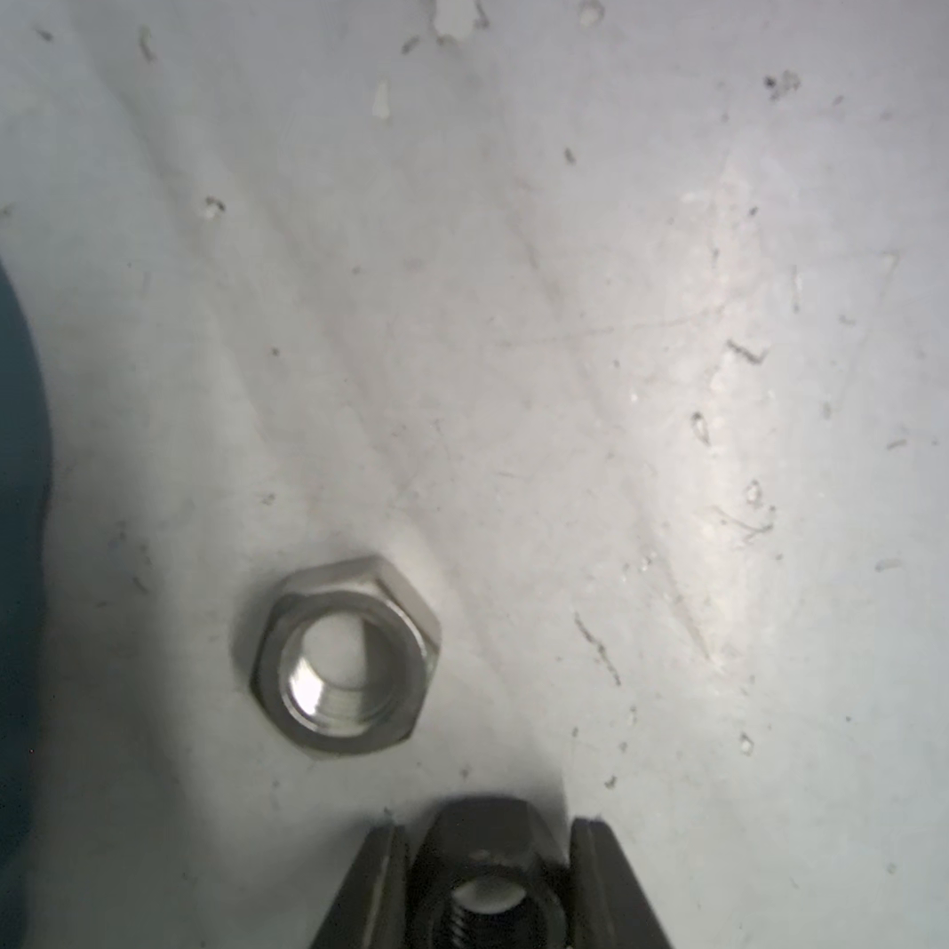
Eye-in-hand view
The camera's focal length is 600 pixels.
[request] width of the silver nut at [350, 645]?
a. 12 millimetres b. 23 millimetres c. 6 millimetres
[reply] b
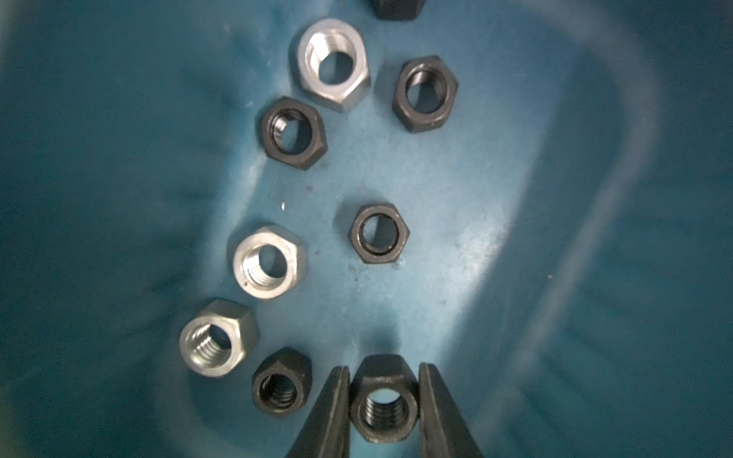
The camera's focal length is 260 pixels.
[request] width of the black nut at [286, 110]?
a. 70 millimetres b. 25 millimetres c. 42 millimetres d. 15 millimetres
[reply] b
